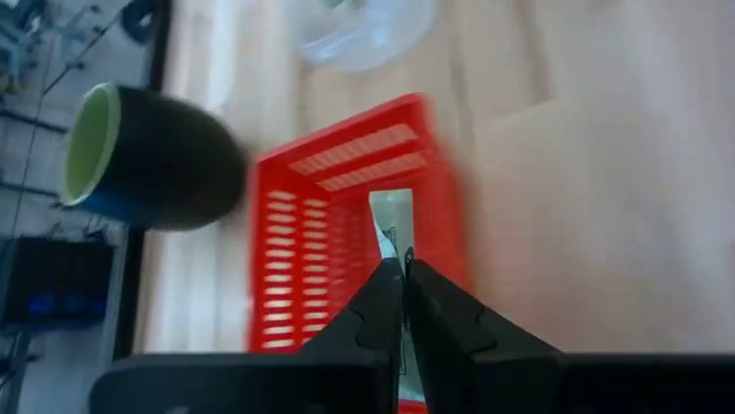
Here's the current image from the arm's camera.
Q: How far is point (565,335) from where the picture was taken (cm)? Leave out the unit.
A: 15.8
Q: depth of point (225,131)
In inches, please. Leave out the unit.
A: 11.6
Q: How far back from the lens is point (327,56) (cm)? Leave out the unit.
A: 22.5
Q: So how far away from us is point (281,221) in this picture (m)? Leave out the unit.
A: 0.217
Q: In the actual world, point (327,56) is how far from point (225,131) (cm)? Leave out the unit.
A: 11.8
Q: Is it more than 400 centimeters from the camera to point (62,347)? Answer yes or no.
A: No.
